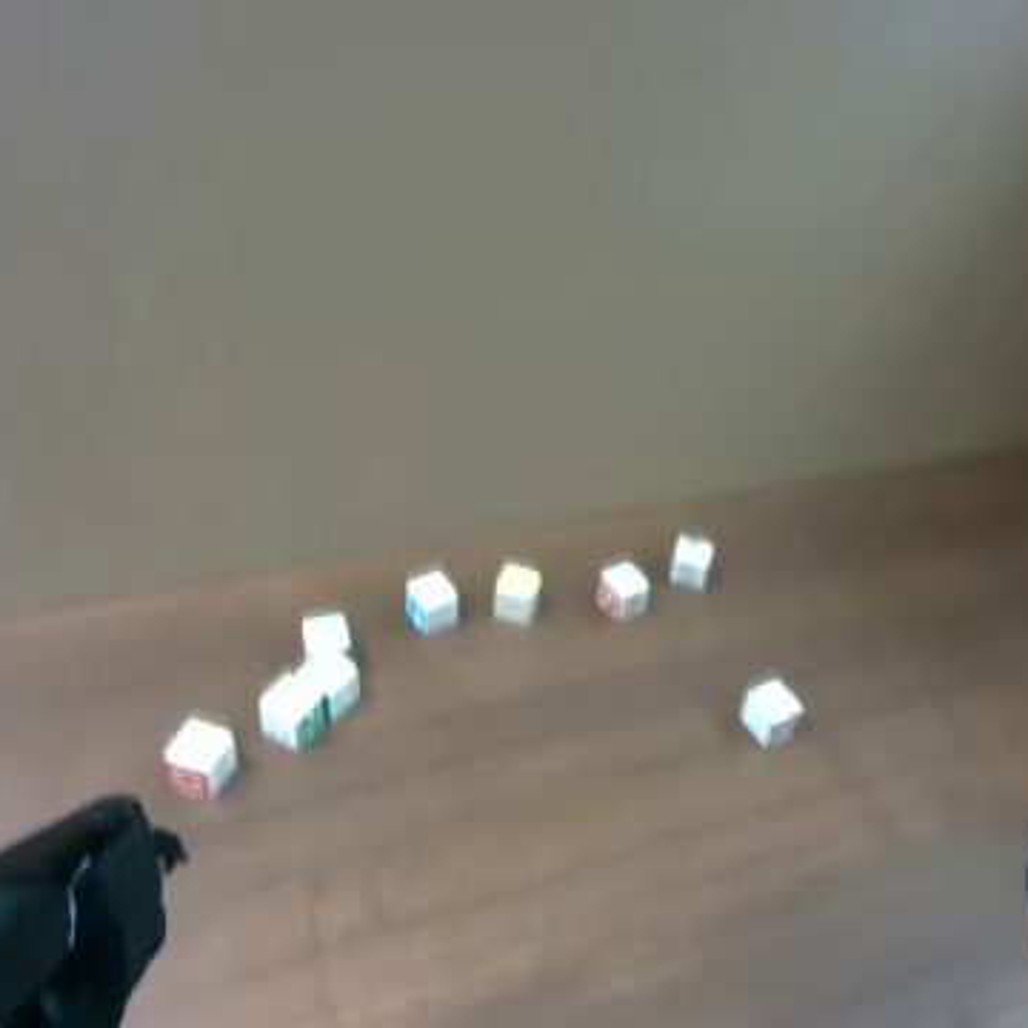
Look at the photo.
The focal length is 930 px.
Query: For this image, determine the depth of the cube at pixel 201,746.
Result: roughly 57.0 centimetres
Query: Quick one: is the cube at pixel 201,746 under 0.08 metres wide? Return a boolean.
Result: true
